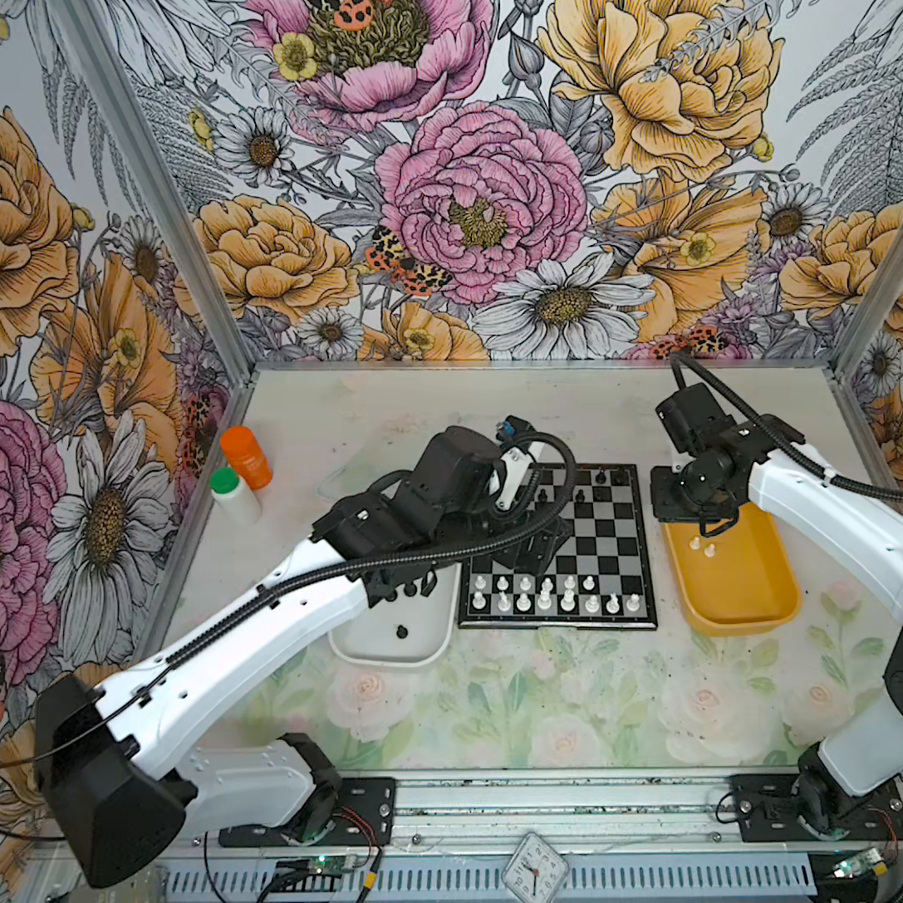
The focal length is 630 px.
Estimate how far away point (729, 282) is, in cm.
115.1
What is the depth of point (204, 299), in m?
1.12
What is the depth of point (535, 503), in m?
1.02
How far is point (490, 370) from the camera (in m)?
1.29
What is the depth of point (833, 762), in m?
0.64
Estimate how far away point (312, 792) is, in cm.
63.6
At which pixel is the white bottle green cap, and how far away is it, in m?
(240, 505), 0.971 m
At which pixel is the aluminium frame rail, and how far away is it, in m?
(438, 812), 0.765 m
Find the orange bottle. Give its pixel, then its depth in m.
(246, 453), 1.003 m
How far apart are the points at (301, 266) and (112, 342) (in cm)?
33.8
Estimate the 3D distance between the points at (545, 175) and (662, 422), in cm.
48.7
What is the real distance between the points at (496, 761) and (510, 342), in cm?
74.9
